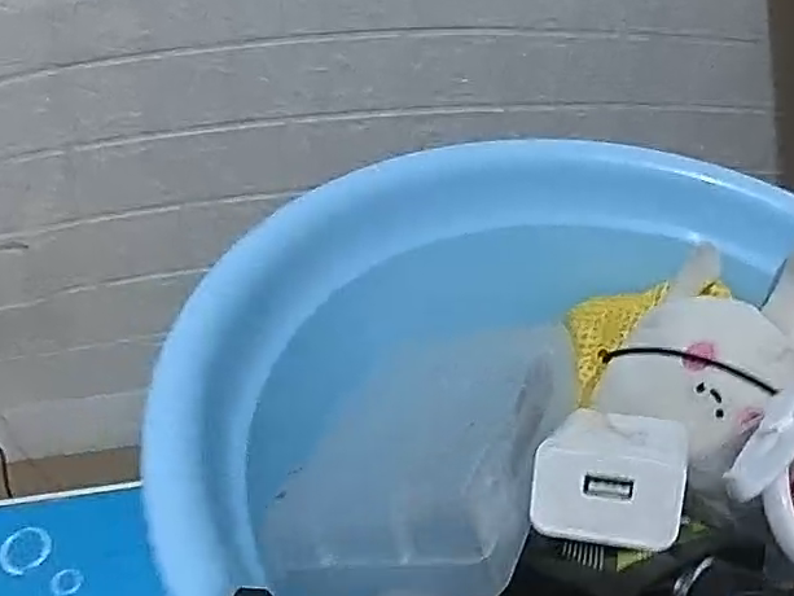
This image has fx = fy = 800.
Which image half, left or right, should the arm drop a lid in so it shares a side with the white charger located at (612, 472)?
Right.
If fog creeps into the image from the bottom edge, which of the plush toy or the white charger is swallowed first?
The white charger.
